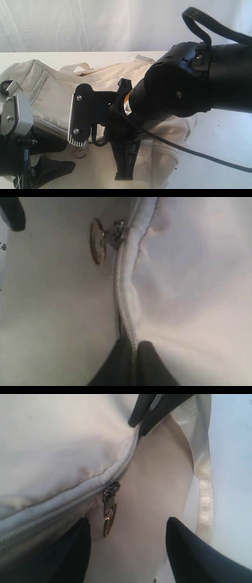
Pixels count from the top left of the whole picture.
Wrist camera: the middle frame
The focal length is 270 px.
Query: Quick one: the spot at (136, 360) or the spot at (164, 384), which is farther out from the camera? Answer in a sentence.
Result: Comparing how far the spot at (164, 384) and the spot at (136, 360) are from the camera, the farther is the spot at (136, 360).
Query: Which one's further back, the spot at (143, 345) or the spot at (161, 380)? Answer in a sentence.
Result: Of the spot at (143, 345) and the spot at (161, 380), the camera is farther from the spot at (143, 345).
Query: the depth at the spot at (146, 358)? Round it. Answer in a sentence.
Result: The picture puts the spot at (146, 358) at a depth of 4 inches.
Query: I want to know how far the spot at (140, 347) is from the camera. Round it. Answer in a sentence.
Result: The spot at (140, 347) lies at roughly 4 inches from the camera.
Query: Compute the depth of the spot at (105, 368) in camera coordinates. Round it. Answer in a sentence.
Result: The spot at (105, 368) lies at roughly 4 inches from the camera.
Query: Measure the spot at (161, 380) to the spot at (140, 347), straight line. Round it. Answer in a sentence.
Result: As the crow flies, the spot at (161, 380) to the spot at (140, 347) is 1 inch.
